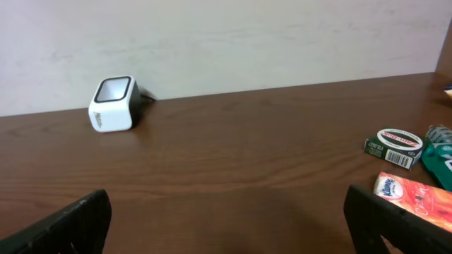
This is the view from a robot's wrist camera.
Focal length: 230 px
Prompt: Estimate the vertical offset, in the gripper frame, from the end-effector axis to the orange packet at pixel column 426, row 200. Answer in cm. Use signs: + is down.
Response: 10.8

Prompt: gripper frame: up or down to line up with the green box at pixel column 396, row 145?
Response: down

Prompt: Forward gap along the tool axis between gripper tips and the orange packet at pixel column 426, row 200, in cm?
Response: 12.3

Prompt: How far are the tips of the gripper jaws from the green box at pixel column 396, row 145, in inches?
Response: 13.6

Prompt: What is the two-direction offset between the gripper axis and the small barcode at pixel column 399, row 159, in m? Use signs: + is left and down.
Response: (-0.249, 0.106)

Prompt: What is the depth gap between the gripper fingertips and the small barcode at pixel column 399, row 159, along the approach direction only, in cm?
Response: 20.5

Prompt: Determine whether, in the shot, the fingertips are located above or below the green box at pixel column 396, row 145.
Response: below

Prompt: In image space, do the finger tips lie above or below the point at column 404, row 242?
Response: above

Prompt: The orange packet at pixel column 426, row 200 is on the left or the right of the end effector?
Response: right

